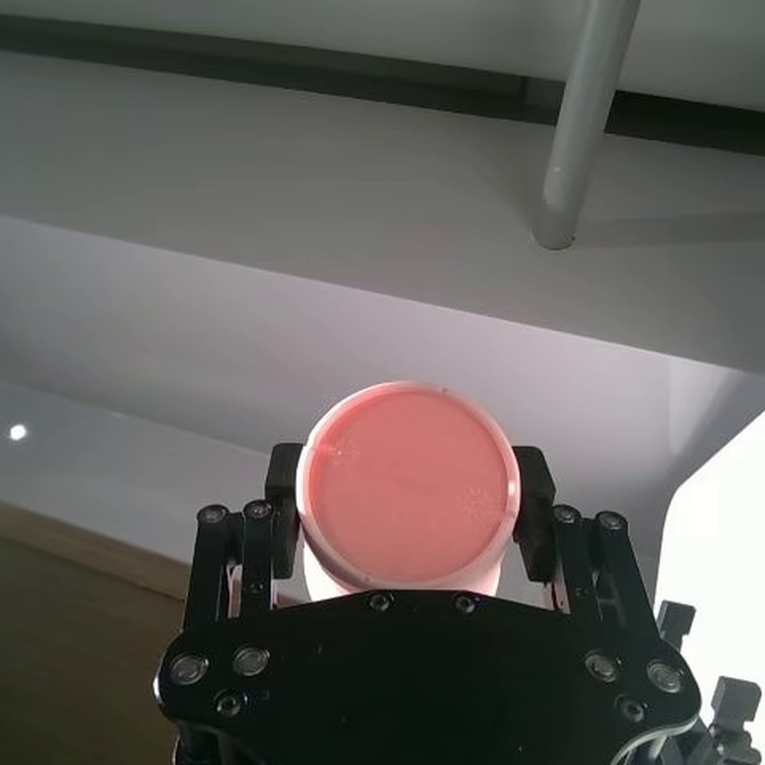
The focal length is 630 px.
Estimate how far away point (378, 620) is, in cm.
11.2
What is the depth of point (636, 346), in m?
0.65
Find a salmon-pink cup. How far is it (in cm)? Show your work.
Location: (408, 470)
Edge pixels: (296, 493), (518, 485)
Span in pixels = √((518 - 296)² + (493 - 485)²) = 222 px
True span ≈ 5.4 cm
Depth = focal length · true span / span in pixels = 630 · 5.4 / 222 = 15.3 cm
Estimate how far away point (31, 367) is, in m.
1.20
